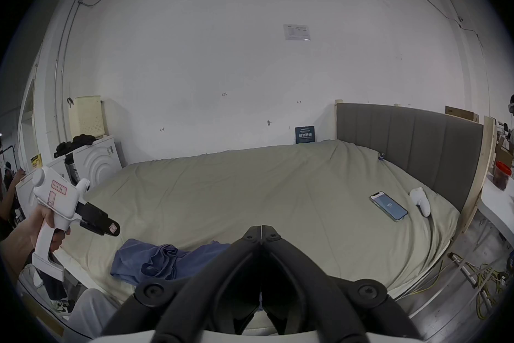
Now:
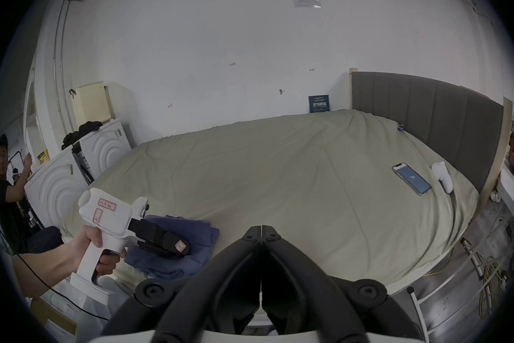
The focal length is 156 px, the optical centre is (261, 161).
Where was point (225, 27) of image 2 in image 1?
[219, 57]
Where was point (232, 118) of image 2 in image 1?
[221, 146]
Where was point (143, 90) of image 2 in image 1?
[138, 111]
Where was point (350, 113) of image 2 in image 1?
[334, 143]
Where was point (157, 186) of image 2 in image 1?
[147, 209]
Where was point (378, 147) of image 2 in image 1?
[357, 177]
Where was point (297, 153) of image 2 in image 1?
[280, 184]
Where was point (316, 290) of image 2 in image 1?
on the gripper
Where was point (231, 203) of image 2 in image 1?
[216, 230]
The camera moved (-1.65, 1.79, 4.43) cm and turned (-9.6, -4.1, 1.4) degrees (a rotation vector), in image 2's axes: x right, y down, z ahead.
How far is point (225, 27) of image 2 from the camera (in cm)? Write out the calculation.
Match in image 1: (219, 57)
Lens distortion: too large to triangulate
Depth by eye ≈ 89.1 cm
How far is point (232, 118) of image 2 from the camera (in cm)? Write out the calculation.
Match in image 1: (221, 146)
Lens distortion: small
Corrected for the turn = (221, 146) rotated by (9.6, 4.1, -1.4) degrees = (231, 120)
Parallax in y = 120 - 118 = 2 px, too small to triangulate
Depth by eye ≈ 125.5 cm
